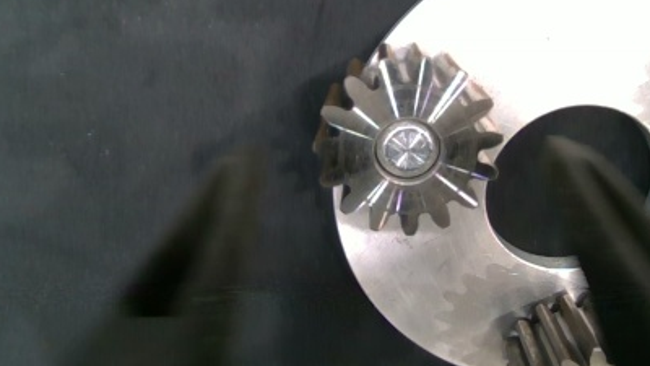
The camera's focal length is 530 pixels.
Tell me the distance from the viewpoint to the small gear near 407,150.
Approximately 12.2 cm.

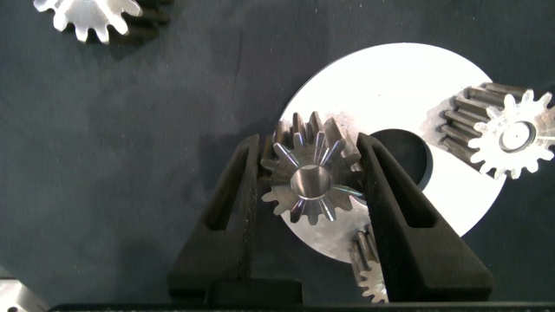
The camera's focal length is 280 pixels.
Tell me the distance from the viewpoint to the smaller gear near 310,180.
Approximately 10.8 cm.

